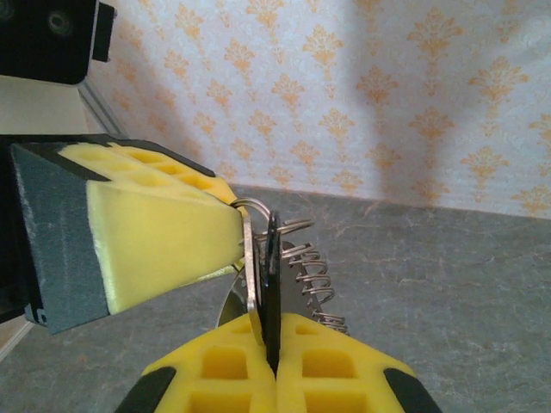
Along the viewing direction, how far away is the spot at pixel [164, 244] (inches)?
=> It's 3 inches away.
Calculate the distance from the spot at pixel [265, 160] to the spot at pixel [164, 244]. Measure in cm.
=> I get 61 centimetres.
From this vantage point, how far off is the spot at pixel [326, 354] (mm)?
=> I'd say 71 millimetres.
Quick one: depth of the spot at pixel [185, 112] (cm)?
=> I'd estimate 69 centimetres.
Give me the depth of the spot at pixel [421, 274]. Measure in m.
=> That's 0.49 metres.
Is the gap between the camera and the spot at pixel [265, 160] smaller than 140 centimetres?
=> Yes
